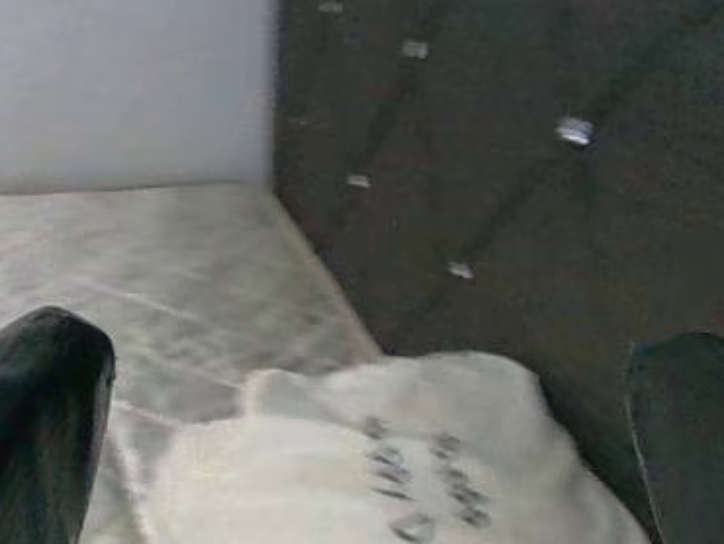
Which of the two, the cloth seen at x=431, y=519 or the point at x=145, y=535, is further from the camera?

The point at x=145, y=535.

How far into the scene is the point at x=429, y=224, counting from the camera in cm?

81.7cm.

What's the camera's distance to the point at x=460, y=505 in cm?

49.2cm.

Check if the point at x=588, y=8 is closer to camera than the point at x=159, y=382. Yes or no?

Yes.

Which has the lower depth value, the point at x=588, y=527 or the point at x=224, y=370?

The point at x=588, y=527.

